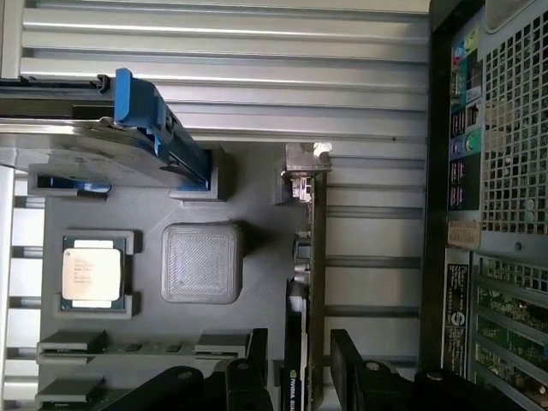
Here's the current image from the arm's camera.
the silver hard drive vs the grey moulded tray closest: The silver hard drive.
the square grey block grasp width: 29 mm.
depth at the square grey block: 120 mm.
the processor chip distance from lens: 243 mm.
